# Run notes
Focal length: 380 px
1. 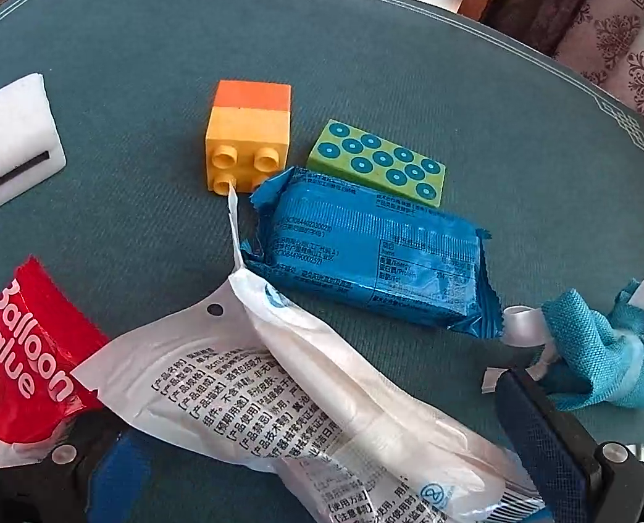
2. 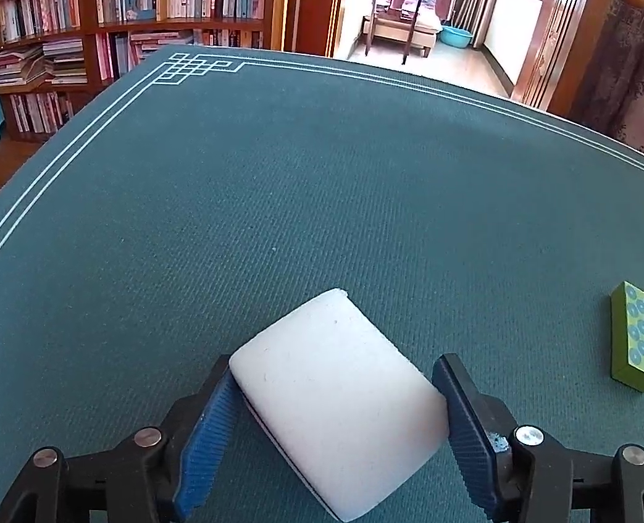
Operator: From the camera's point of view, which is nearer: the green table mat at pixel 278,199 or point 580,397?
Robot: point 580,397
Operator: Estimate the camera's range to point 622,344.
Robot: 14.9 cm
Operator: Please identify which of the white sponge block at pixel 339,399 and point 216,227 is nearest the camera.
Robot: the white sponge block at pixel 339,399
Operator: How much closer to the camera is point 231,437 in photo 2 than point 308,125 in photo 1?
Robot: 6.4 cm
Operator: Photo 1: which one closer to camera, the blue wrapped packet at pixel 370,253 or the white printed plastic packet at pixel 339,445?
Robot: the white printed plastic packet
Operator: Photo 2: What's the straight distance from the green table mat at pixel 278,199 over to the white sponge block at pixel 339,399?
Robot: 13.0 cm
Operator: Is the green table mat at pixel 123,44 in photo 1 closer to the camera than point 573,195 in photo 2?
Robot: yes
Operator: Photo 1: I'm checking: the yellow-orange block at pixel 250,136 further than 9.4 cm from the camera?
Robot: yes
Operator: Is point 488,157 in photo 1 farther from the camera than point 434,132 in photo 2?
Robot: no
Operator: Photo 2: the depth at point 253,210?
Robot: 19.8 cm
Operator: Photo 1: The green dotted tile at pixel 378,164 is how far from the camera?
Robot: 16.2 cm
